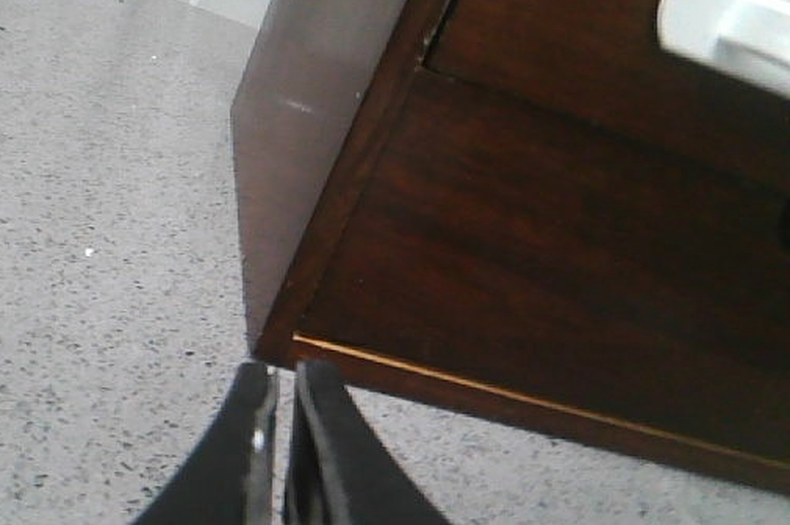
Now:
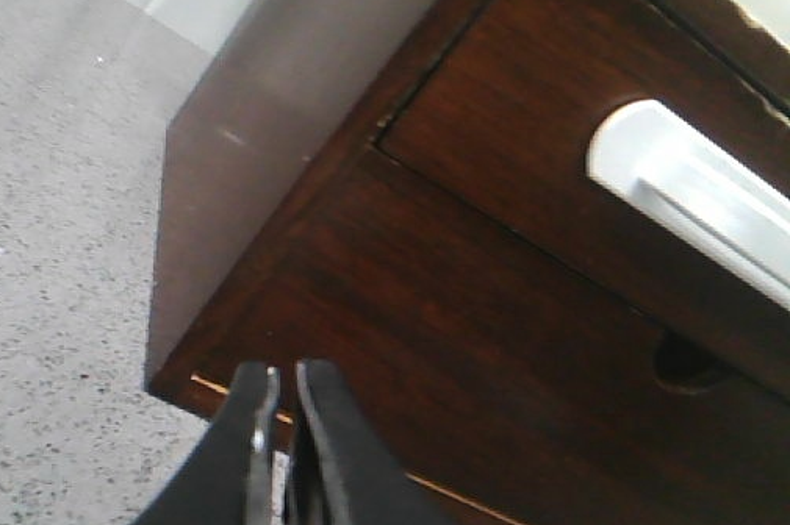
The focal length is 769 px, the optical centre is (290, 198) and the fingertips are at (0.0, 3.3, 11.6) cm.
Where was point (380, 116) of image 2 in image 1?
[424, 33]
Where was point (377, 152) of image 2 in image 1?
[429, 72]
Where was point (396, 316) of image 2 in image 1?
[486, 239]
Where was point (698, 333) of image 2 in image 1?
out of view
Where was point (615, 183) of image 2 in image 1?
[693, 49]
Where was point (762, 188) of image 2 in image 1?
out of view
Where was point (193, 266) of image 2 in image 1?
[274, 233]
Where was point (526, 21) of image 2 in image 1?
out of view
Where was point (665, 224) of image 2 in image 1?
[761, 83]
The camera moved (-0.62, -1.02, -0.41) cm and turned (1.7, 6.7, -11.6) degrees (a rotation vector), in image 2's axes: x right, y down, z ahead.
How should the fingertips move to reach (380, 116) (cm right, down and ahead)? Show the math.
Match in image 1: (424, 33)
Lens distortion: small
Without the rotation = (424, 33) rotated by (-1.7, -6.7, 11.6) degrees = (360, 80)
Parallax in y = 80 - 116 = -36 px
Pixels from centre = 80 - 198 = -118 px
Depth = (focal length * move down - pixels from centre * move ahead) / parallax = (769 * (-1.02) - (-118) * (-0.41)) / (-36) = (-784.38 - 48.38) / (-36) = -832.76 / (-36) = 23.1 cm
Right of the camera = (x - centre x) * depth / focal length = (380 - 290) * 23.1 / 769 = 2.7 cm
Down from the camera = (y - centre y) * depth / focal length = (116 - 198) * 23.1 / 769 = -2.5 cm
From the fingertips = (right, down, depth) - fingertips = (2.7, -2.5, 23.1) - (0.0, 3.3, 11.6) = (2.7, -5.8, 11.5) cm
Between the fingers? no
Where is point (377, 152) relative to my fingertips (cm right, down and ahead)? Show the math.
Match in image 1: (429, 72)
Lens distortion: small
Without the rotation = (429, 72) rotated by (-1.7, -6.7, 11.6) degrees = (358, 118)
Parallax in y = 118 - 152 = -34 px
Pixels from centre = 118 - 198 = -80 px
Depth = (focal length * move down - pixels from centre * move ahead) / parallax = (769 * (-1.02) - (-80) * (-0.41)) / (-34) = (-784.38 - 32.8) / (-34) = -817.18 / (-34) = 24.0 cm
Right of the camera = (x - centre x) * depth / focal length = (377 - 290) * 24.0 / 769 = 2.7 cm
Down from the camera = (y - centre y) * depth / focal length = (152 - 198) * 24.0 / 769 = -1.4 cm
From the fingertips = (right, down, depth) - fingertips = (2.7, -1.4, 24.0) - (0.0, 3.3, 11.6) = (2.7, -4.7, 12.4) cm
Between the fingers? no
